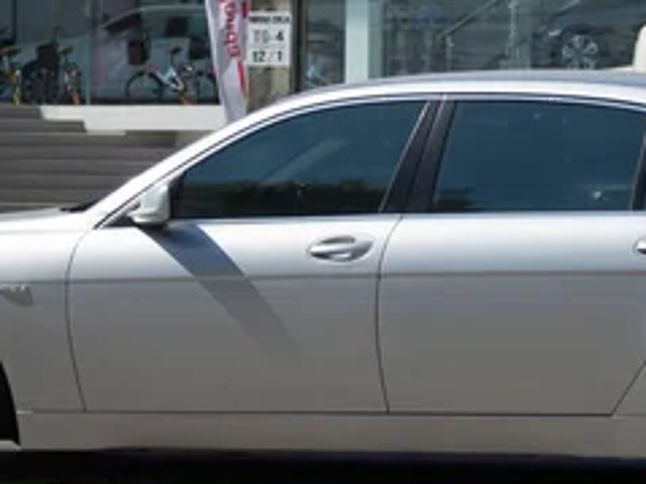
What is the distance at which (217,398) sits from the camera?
901 centimetres

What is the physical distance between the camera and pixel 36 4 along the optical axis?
34.3 metres

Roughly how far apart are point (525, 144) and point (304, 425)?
135 centimetres

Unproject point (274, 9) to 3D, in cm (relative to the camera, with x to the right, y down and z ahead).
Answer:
(-32, -152, 1550)

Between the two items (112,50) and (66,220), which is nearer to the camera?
(66,220)

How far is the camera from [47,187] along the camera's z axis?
1252 inches

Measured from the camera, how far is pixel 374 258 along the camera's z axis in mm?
8781

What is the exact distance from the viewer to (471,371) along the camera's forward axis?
870 centimetres

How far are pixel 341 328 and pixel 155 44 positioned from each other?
24693mm

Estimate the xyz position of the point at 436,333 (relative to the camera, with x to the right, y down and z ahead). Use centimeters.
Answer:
(42, 34, 870)

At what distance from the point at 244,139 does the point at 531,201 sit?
1.18 m

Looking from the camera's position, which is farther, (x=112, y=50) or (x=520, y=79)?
(x=112, y=50)

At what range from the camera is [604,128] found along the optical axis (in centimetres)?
882

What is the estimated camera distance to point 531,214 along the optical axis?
874cm

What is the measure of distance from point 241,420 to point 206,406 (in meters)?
0.14

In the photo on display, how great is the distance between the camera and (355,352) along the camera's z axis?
8.80 meters

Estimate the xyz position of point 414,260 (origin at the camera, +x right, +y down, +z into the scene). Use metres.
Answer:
(0.34, 0.07, 8.73)

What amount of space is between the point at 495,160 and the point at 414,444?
1.11 meters

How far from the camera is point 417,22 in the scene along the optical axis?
32.0 m

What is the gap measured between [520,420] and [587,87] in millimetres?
1295

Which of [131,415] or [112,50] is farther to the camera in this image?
[112,50]
